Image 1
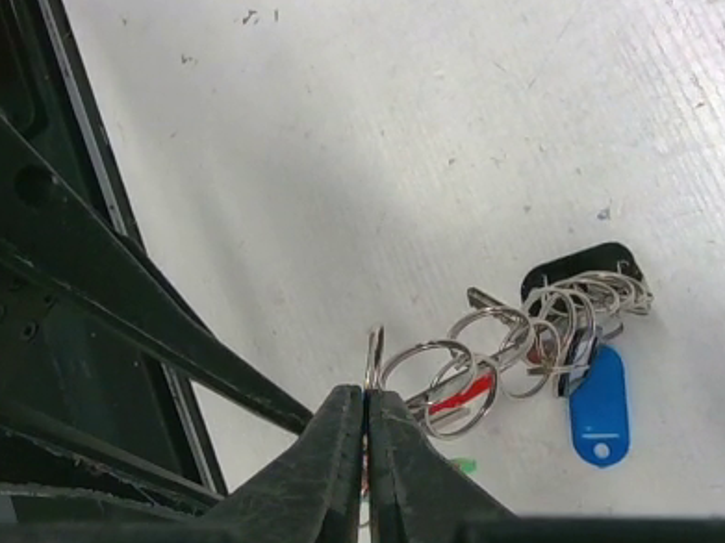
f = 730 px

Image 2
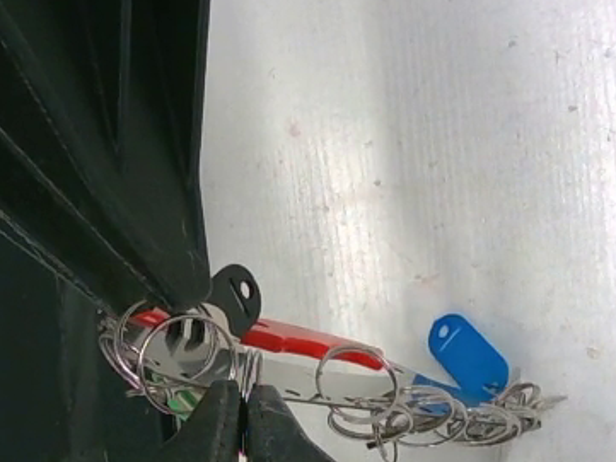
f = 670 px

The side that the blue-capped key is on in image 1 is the right.
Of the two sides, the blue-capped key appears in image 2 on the right.
